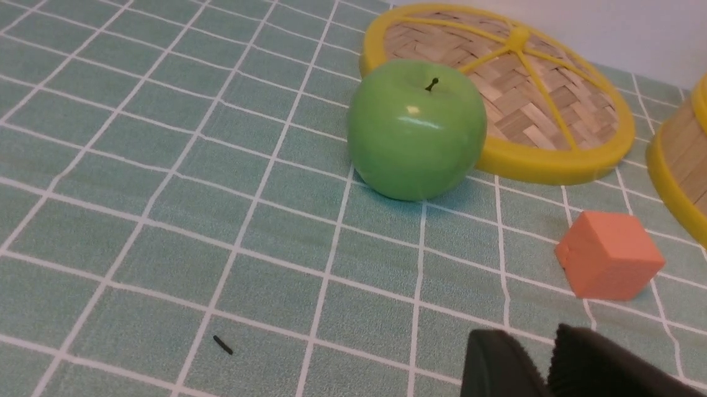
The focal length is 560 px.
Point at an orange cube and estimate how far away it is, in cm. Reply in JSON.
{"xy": [609, 254], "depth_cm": 29.2}
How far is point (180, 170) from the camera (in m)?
0.314
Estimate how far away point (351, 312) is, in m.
0.271
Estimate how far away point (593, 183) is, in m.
0.394
